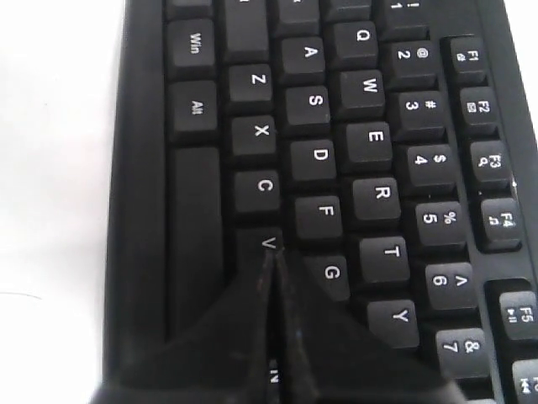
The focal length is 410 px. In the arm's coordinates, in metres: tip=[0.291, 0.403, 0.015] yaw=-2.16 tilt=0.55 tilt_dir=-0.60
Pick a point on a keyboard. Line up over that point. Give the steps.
Keyboard: at (351, 134)
Spot straight below the gripper: (273, 301)
Offset right in the image ≈ 0.024 m
Offset up in the image ≈ 0.054 m
Image right, in the arm's axes = (cos(yaw), sin(yaw)) = (cos(-2.16), sin(-2.16)) = (-0.556, -0.831)
Image up, in the arm's axes = (-sin(yaw), cos(yaw)) = (0.831, -0.556)
Move = offset right * image right + offset up * image up = 0.024 * (-0.556, -0.831) + 0.054 * (0.831, -0.556) = (0.032, -0.050) m
New position = tip + move = (0.291, 0.403) + (0.032, -0.050) = (0.323, 0.353) m
Length of the move = sqrt(0.032^2 + (-0.050)^2) = 0.059 m
Lined up to begin with (within 0.02 m)? 0.059 >= 0.02, so no
